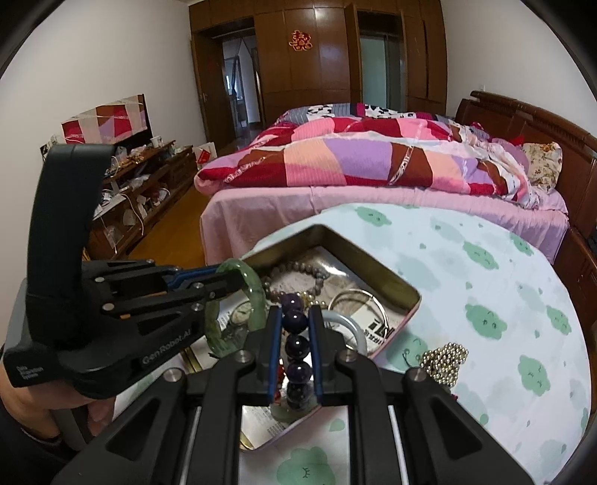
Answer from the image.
### Tell me whether the surface at (179, 311) is closer to the camera than the surface at (136, 379). Answer in JSON.
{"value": false}

### Tell me whether the surface at (377, 68) is closer to the camera than the surface at (148, 238). Answer in JSON.
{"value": false}

### Tell me whether the surface at (238, 115) is closer to the camera than the surface at (195, 162). Answer in JSON.
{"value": false}

### For this image, determine the depth of the surface at (134, 235). Use m. Answer in JSON.
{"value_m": 1.4}

### Work out how far the surface at (238, 115) is from the surface at (134, 235). Use m. Answer in JSON.
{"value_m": 3.4}

